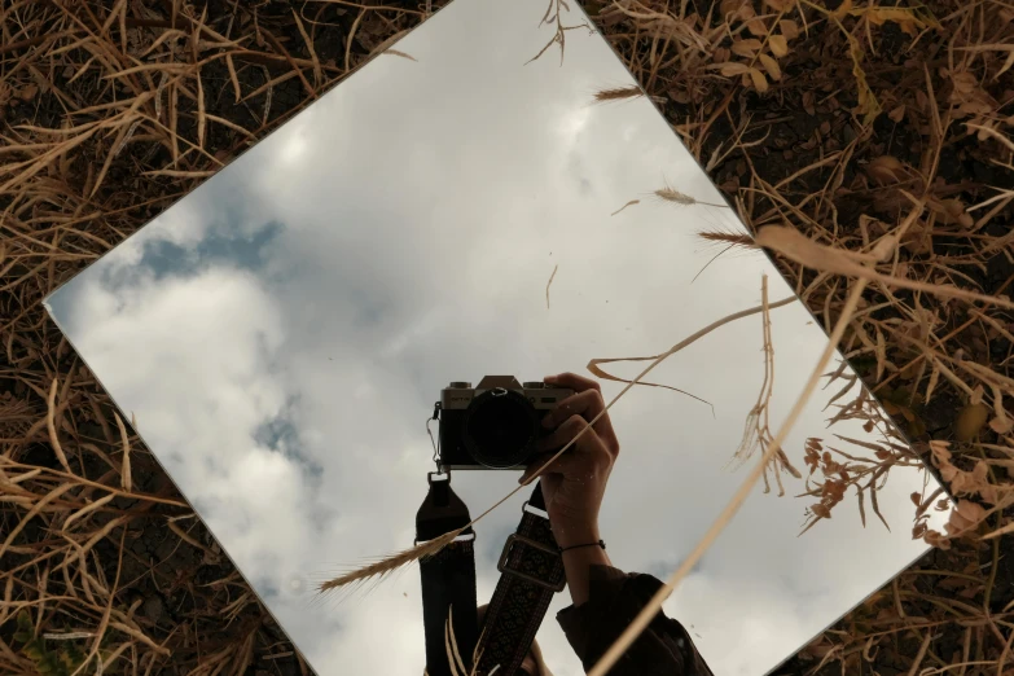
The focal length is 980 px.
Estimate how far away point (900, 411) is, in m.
0.73
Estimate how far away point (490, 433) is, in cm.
67.2
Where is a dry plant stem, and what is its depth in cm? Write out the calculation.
Pixel: (450, 538)
Edge pixels: (321, 592), (791, 297)
Apparent size = √((791 − 321)² + (592 − 297)²) = 555 px
Real size ≈ 32.0 cm
Depth = focal length × real size ÷ apparent size = 980 × 32.0 ÷ 555 = 56.5 cm
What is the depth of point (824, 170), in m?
0.79
